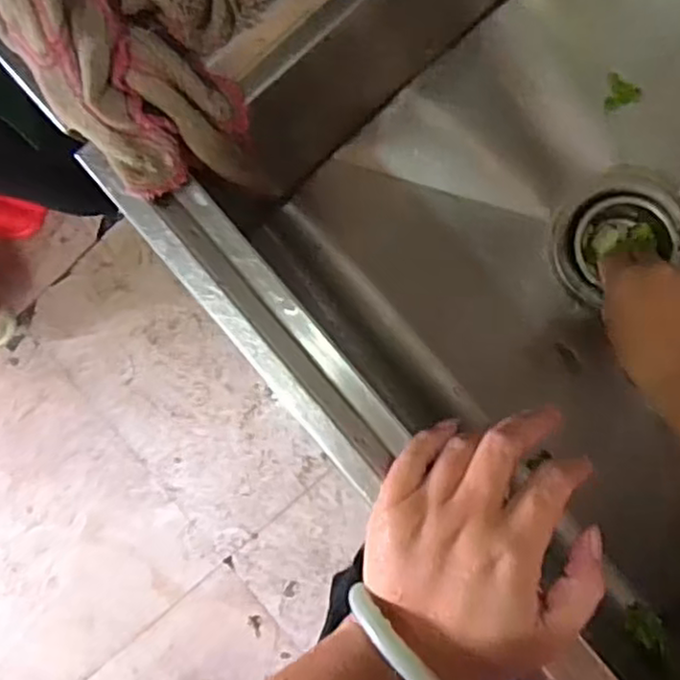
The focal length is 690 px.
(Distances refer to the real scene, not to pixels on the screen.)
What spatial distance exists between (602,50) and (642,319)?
267 mm

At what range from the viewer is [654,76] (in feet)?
1.860

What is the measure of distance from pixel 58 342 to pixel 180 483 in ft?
1.139

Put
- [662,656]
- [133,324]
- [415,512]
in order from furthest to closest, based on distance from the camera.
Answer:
1. [133,324]
2. [662,656]
3. [415,512]

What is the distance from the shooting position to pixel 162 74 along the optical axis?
35.2 centimetres

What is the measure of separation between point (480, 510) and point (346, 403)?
9.0 cm

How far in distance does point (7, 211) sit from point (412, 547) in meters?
1.123

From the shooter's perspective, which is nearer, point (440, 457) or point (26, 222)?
point (440, 457)

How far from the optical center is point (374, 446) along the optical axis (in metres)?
0.372

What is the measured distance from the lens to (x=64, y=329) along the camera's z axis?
133.8cm

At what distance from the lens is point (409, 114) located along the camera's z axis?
0.548 metres

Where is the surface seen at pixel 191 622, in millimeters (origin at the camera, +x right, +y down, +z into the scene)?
(-268, 513, 1296)

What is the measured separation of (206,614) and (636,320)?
1.072 metres

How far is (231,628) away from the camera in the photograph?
1284 mm

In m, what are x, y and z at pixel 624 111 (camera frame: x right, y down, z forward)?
(0.253, -0.203, 0.592)

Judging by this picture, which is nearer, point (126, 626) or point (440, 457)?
point (440, 457)

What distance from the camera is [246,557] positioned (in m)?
1.292

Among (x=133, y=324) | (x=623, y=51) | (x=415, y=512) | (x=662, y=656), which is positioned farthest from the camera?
(x=133, y=324)

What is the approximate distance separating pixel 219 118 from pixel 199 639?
3.782 ft

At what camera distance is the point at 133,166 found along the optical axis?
365mm

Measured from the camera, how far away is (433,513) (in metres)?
0.338

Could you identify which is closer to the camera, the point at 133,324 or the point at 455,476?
the point at 455,476

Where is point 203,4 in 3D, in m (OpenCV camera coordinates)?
(-0.070, -0.173, 0.352)
